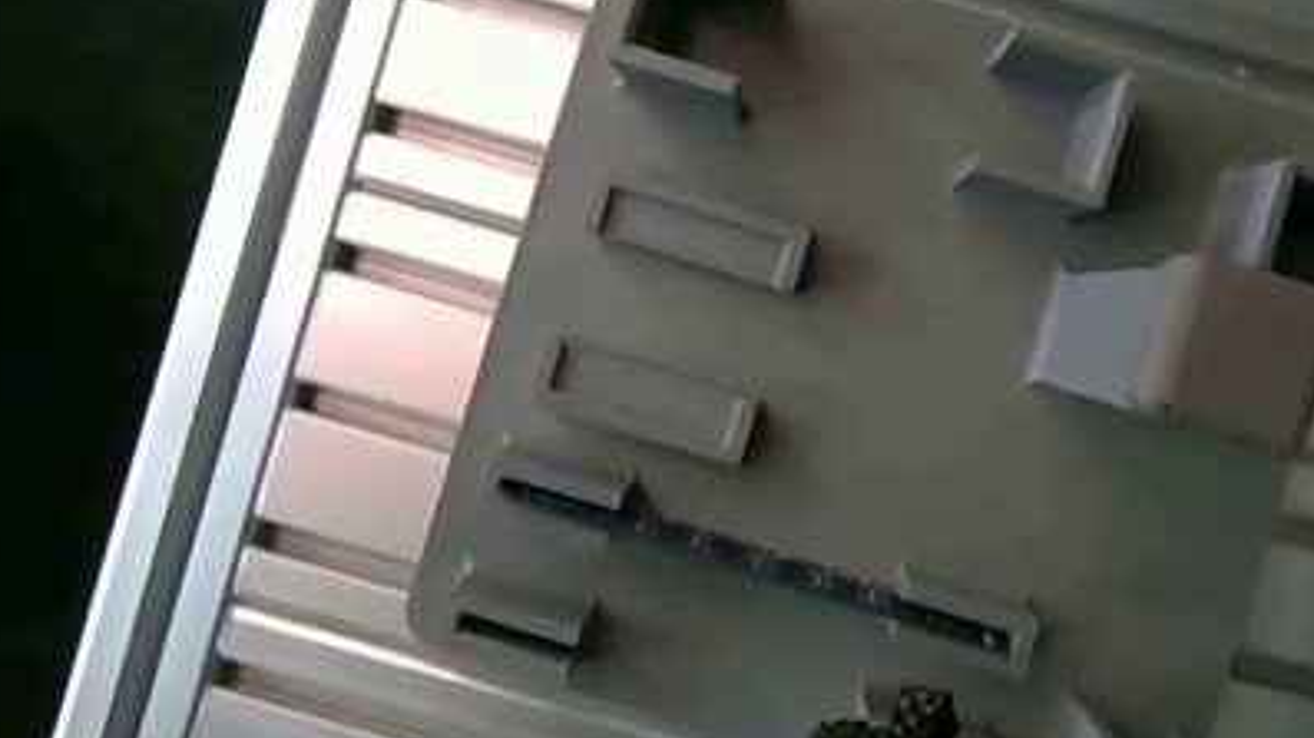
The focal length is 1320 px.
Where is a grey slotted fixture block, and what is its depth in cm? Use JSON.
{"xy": [1203, 342], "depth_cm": 21.6}
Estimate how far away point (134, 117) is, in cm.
121.2
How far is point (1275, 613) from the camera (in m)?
0.361
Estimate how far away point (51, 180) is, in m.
1.210
